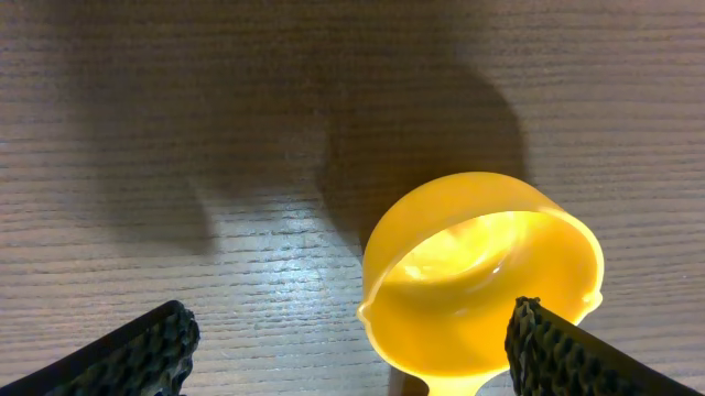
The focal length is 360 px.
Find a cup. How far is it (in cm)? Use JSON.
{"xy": [476, 243], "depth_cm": 12.1}
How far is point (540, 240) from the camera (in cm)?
11.1
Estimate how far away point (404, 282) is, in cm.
12.4
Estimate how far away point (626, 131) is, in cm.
11.7
